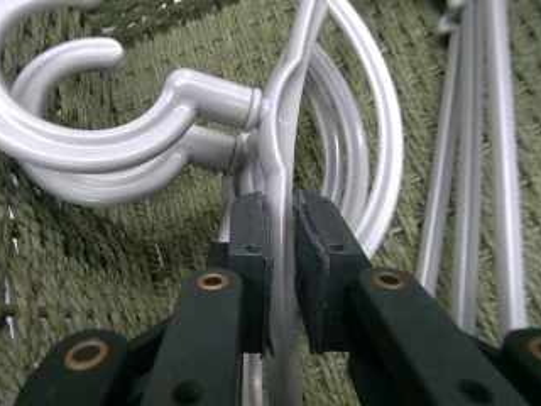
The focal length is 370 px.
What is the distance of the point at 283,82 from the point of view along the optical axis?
0.10 m

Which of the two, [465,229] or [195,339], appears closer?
[195,339]

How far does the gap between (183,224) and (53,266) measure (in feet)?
0.30

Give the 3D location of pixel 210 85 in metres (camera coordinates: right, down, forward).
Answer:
(-0.016, -0.031, 0.096)

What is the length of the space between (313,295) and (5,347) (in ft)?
0.24

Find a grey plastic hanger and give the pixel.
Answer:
(286, 127)

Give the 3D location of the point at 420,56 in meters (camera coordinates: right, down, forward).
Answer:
(0.083, -0.082, 0.211)

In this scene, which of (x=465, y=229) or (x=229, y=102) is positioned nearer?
(x=229, y=102)

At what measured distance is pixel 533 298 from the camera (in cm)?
17.1

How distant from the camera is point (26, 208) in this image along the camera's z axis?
0.09 metres

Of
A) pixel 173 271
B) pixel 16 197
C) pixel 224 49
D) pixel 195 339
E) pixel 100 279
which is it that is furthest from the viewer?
pixel 224 49

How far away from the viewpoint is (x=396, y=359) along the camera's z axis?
5.6 cm

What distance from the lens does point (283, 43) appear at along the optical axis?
22.2 cm

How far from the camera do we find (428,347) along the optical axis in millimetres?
55

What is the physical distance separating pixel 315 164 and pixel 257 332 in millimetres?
134

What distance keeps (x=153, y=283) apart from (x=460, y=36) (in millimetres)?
210

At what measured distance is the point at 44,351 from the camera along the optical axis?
9.4cm

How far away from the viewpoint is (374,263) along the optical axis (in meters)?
0.18
